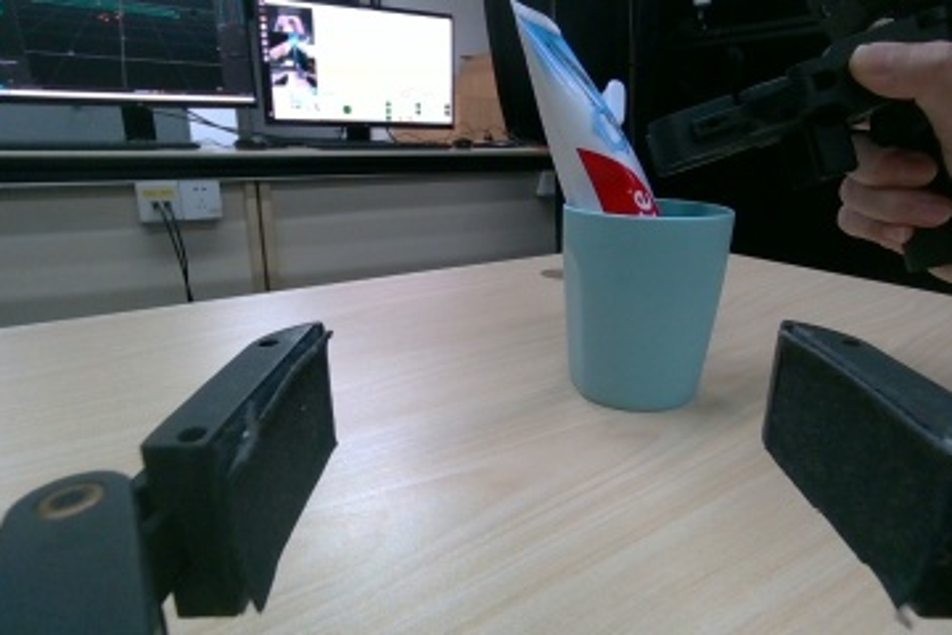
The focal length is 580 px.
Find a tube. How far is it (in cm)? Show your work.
Position in the image: (598, 168)
Opposite edges: (545, 125), (603, 100)
Size in the image = sqrt((603 - 545)^2 + (125 - 100)^2) = 63 px
Real size: about 3.2 cm
Distance from the camera = focal length * real size / size in the image = 580 * 3.2 / 63 = 29.5 cm
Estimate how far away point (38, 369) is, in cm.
34.1
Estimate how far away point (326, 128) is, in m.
1.861
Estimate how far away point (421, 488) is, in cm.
23.2
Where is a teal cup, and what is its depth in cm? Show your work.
Position in the image: (646, 260)
Opposite edges: (567, 304), (717, 304)
Size in the image = 717 - 567 = 150 px
Real size: about 7.5 cm
Distance from the camera = focal length * real size / size in the image = 580 * 7.5 / 150 = 29.0 cm
